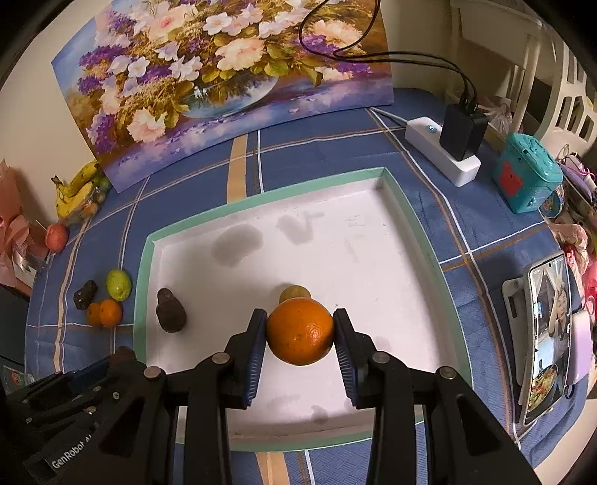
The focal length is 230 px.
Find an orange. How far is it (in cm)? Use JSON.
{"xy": [300, 331], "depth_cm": 10.2}
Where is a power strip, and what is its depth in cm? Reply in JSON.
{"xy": [442, 152], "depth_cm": 22.1}
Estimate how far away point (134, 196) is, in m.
0.34
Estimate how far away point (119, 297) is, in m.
0.22
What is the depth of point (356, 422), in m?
0.14
